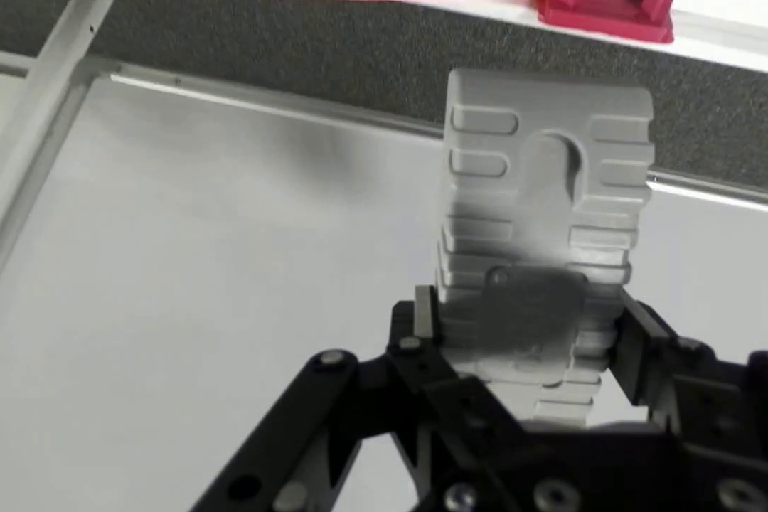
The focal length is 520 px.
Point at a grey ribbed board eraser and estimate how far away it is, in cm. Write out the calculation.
Pixel: (549, 151)
Edges: (439, 239), (627, 256)
Size in the image = √((627 − 439)² + (256 − 239)²) = 189 px
True size ≈ 5.3 cm
Depth = focal length × true size / size in the image = 520 × 5.3 / 189 = 14.6 cm
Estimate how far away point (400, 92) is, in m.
1.586
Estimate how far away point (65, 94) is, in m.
0.550
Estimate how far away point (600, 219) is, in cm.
14.2
